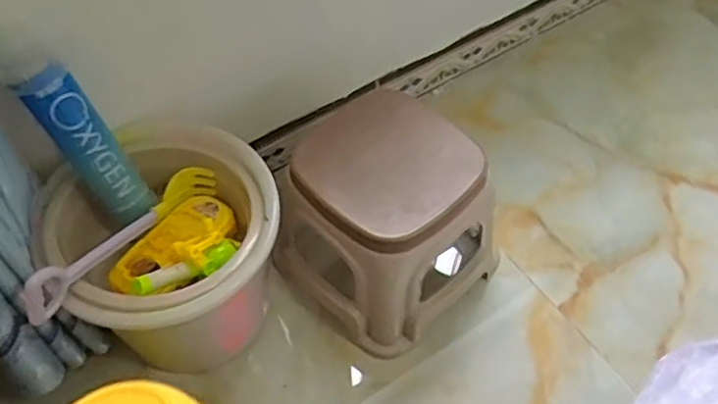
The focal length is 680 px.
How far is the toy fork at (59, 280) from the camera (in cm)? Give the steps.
Edges: (25, 311), (212, 170)
True span ≈ 29.9 cm
Span in pixels = √((212 − 25)² + (311 − 170)²) = 234 px
Distance = focal length × true span ÷ span in pixels = 680 × 29.9 ÷ 234 = 86.9 cm
